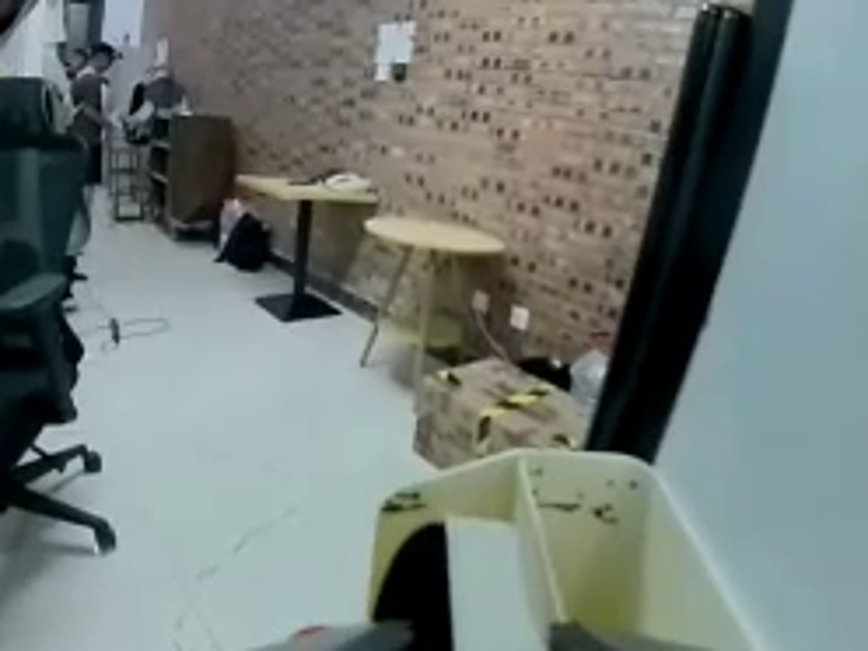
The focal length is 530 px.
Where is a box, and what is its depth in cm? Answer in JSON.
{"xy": [477, 411], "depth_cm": 169.5}
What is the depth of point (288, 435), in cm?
189.4
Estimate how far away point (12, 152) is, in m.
0.946
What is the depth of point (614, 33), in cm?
179.1
